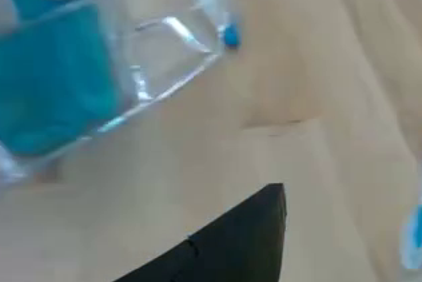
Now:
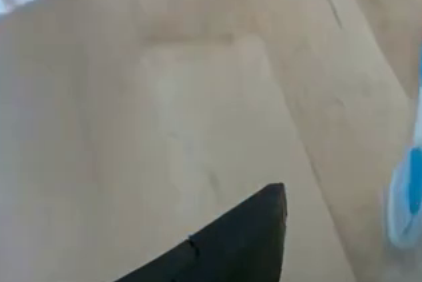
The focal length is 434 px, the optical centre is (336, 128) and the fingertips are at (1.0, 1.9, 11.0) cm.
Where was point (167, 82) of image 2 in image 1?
[256, 155]
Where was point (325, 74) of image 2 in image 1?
[362, 150]
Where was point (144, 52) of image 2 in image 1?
[241, 133]
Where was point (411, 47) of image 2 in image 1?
out of view
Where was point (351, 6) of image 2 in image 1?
[381, 98]
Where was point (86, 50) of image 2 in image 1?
[206, 131]
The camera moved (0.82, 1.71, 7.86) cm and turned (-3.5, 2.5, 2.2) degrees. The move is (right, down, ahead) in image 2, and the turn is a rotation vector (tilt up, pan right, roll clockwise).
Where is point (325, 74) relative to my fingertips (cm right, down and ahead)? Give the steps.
Same point in image 1: (362, 150)
Lens distortion: small
Without the rotation = (362, 150) rotated by (3.5, -2.5, -2.2) degrees = (343, 123)
Shift in y = 123 - 74 = 49 px
Pixels from centre = 123 - 128 = -5 px
Depth = (focal length * move down - pixels from centre * move ahead) / shift = (434 * 1.71 - (-5) * 7.86) / 49 = (742.14 - (-39.3)) / 49 = 781.44 / 49 = 15.9 cm
Right of the camera = (x - centre x) * depth / focal length = (325 - 336) * 15.9 / 434 = -0.4 cm
Down from the camera = (y - centre y) * depth / focal length = (74 - 128) * 15.9 / 434 = -2.0 cm
From the fingertips = (right, down, depth) - fingertips = (-0.4, -2.0, 15.9) - (1.0, 1.9, 11.0) = (-1.4, -3.9, 4.9) cm
Would the fingertips close on that exact spot? no
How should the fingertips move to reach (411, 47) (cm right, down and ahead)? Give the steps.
Same point in image 1: out of view, so can't triangulate
Depth by eye: about 18.0 cm
Right of the camera = (x - centre x) * depth / focal length = (411 - 336) * 18.0 / 434 = 3.1 cm
Down from the camera = (y - centre y) * depth / focal length = (47 - 128) * 18.0 / 434 = -3.4 cm
From the fingertips = (right, down, depth) - fingertips = (3.1, -3.4, 18.0) - (1.0, 1.9, 11.0) = (2.1, -5.3, 7.0) cm
Would the fingertips close on that exact spot? no
